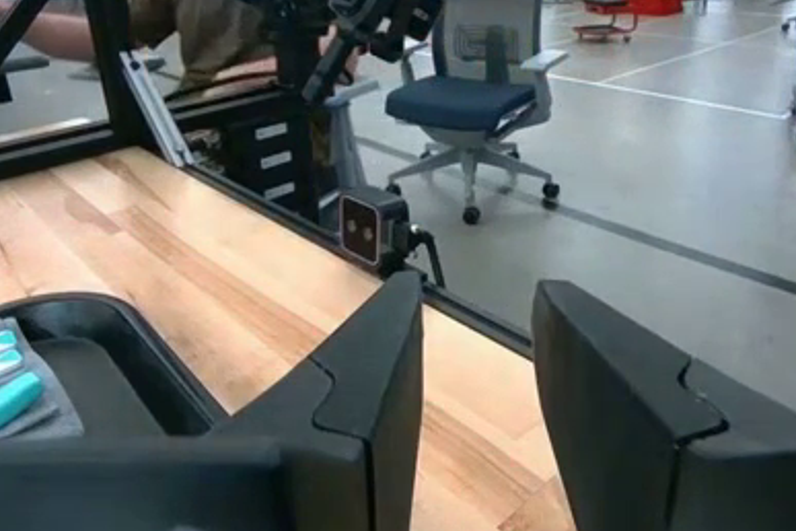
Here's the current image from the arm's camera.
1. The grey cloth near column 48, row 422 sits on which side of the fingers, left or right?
Going by the photo, left.
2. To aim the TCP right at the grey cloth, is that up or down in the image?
Shift down, then it points at the grey cloth.
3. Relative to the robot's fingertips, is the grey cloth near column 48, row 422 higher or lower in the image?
The grey cloth near column 48, row 422 is lower in the image.
